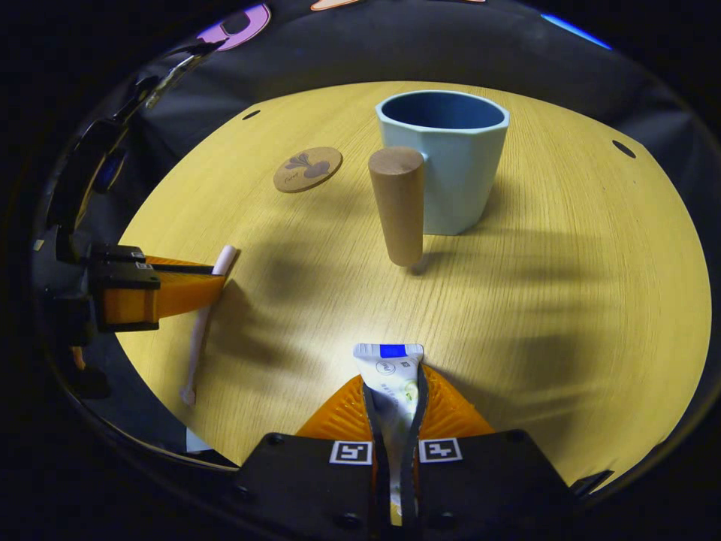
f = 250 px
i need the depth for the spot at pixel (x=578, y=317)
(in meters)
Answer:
~0.114 meters
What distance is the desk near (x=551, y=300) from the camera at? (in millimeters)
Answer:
~126 millimeters
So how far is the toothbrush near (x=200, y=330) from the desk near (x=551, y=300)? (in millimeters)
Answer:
~286 millimeters
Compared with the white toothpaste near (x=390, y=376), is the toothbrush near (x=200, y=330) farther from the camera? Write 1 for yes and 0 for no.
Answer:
1
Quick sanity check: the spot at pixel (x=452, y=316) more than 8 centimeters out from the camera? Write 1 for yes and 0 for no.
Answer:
1
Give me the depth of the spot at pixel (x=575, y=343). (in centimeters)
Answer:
~10.8 centimeters
